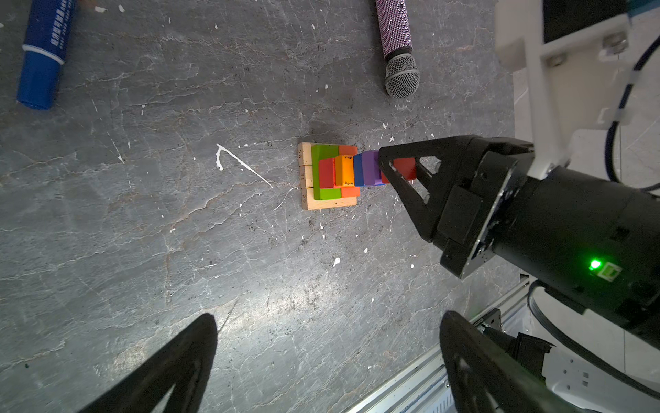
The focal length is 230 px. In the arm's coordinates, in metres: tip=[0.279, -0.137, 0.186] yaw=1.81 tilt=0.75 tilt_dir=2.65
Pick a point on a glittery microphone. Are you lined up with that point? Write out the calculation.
Glittery microphone: pixel (402, 73)
Going straight down, the gripper lands at: (238, 257)
Error right in the image: about 0.202 m
Error up in the image: about 0.224 m
Image right, in the arm's axes = (cos(yaw), sin(yaw)) = (cos(1.81), sin(1.81)) = (-0.237, 0.972)
Image up, in the arm's axes = (-sin(yaw), cos(yaw)) = (-0.972, -0.237)
Move = error right * image right + error up * image up = 0.202 * (-0.237, 0.972) + 0.224 * (-0.972, -0.237) = (-0.266, 0.143) m
Target = tip + move = (0.279, -0.137) + (-0.266, 0.143) = (0.013, 0.006) m
Length of the move = sqrt((-0.266)^2 + 0.143^2) = 0.302 m
Lined up (within 0.02 m)? 0.302 >= 0.02, so no
